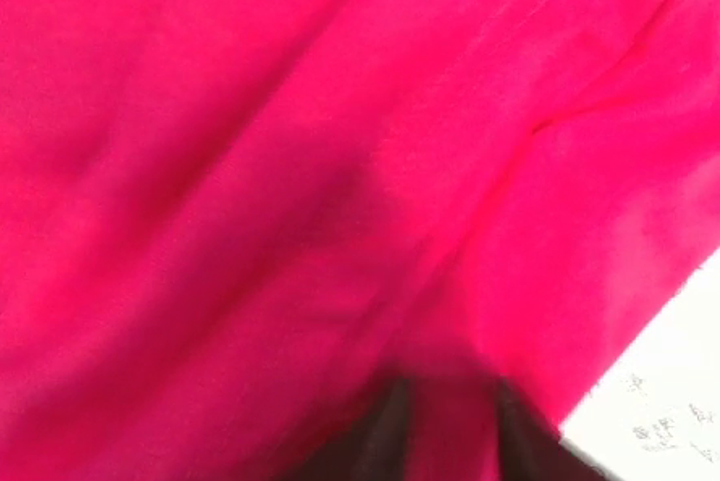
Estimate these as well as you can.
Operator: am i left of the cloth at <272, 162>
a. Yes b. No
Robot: b
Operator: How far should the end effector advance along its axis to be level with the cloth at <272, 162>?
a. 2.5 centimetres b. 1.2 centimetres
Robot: a
